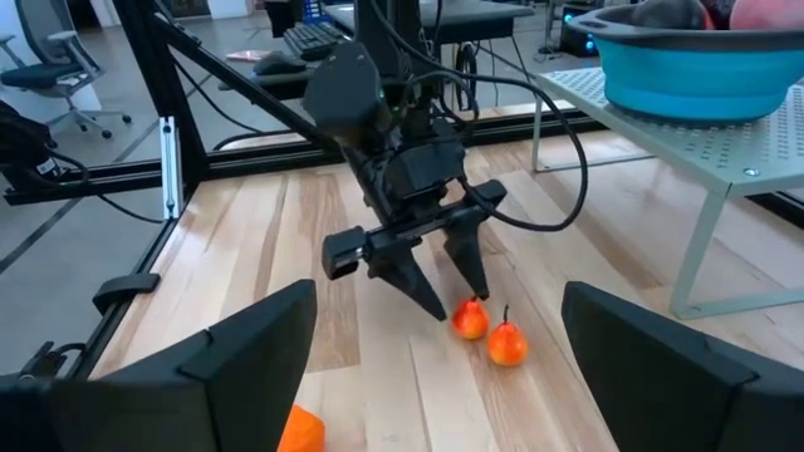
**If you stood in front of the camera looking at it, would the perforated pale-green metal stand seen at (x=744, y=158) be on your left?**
Yes

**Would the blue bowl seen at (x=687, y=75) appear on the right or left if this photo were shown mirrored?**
Left

